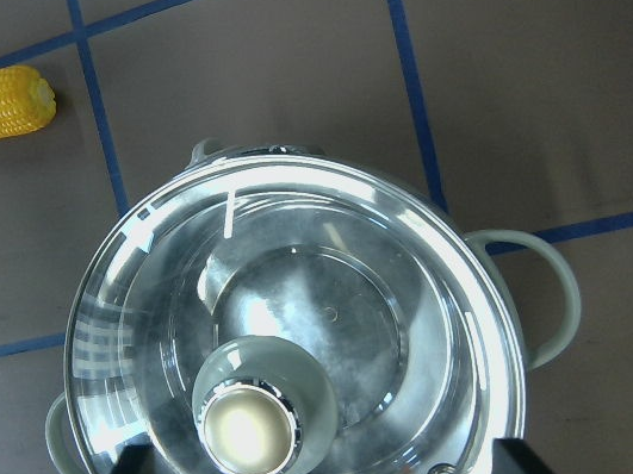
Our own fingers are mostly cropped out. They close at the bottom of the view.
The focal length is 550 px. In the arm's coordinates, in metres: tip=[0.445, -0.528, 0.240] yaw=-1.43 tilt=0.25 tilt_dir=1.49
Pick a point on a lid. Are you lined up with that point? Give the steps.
Lid: pixel (271, 242)
Going straight down, the gripper lands at: (376, 325)
Gap right in the picture ~ -0.067 m
Gap up in the picture ~ 0.056 m
Picture right, in the arm's axes = (cos(yaw), sin(yaw)) = (cos(-1.43), sin(-1.43)) = (0.140, -0.990)
Picture up, in the arm's axes = (-sin(yaw), cos(yaw)) = (0.990, 0.140)
Move = gap right * picture right + gap up * picture up = -0.067 * (0.140, -0.990) + 0.056 * (0.990, 0.140) = (0.046, 0.074) m
Goal = tip + move = (0.445, -0.528) + (0.046, 0.074) = (0.491, -0.454) m
Length of the move = sqrt(0.046**2 + 0.074**2) = 0.087 m
Lined up (within 0.02 m)? 0.087 >= 0.02, so no
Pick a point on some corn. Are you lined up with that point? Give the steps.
Corn: pixel (1, 103)
Going straight down, the gripper lands at: (376, 325)
Gap right in the picture ~ -0.278 m
Gap up in the picture ~ 0.163 m
Picture right, in the arm's axes = (cos(yaw), sin(yaw)) = (cos(-1.43), sin(-1.43)) = (0.140, -0.990)
Picture up, in the arm's axes = (-sin(yaw), cos(yaw)) = (0.990, 0.140)
Move = gap right * picture right + gap up * picture up = -0.278 * (0.140, -0.990) + 0.163 * (0.990, 0.140) = (0.122, 0.298) m
Goal = tip + move = (0.445, -0.528) + (0.122, 0.298) = (0.567, -0.230) m
Length of the move = sqrt(0.122**2 + 0.298**2) = 0.322 m
Lined up (within 0.02 m)? 0.322 >= 0.02, so no
